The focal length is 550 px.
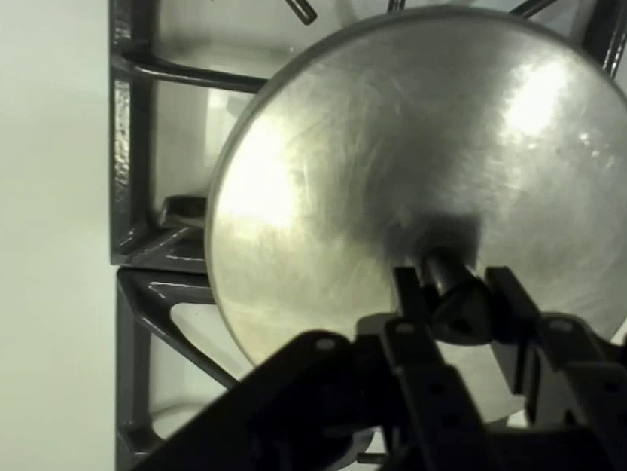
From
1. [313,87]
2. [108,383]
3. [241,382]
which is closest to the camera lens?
[241,382]

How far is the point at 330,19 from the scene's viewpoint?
28.6cm

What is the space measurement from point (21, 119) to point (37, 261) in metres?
0.080

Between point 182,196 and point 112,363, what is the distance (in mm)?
120

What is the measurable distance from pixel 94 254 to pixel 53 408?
113mm

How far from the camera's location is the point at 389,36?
0.158 metres

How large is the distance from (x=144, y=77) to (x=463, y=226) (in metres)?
0.187

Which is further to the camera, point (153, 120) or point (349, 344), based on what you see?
point (153, 120)

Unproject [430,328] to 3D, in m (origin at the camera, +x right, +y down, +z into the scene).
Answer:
(0.027, 0.022, 0.127)

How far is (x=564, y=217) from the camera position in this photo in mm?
175

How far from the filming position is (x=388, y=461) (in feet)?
0.298

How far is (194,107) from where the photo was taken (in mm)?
302

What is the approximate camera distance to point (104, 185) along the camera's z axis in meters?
0.310

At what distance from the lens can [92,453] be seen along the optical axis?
37.8 centimetres

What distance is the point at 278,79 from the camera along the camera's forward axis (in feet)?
0.555

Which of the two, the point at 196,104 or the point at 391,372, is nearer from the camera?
the point at 391,372

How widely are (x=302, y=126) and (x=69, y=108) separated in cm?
17.8

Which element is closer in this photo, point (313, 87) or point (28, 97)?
point (313, 87)

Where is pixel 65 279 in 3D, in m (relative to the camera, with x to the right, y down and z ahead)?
(-0.142, 0.025, 0.330)

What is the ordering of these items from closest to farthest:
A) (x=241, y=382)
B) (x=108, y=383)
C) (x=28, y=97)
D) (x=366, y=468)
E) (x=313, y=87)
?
(x=241, y=382) < (x=313, y=87) < (x=28, y=97) < (x=108, y=383) < (x=366, y=468)

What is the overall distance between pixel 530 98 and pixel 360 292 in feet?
0.266

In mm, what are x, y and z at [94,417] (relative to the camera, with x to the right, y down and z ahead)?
(-140, 117, 368)

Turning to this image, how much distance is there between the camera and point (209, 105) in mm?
302
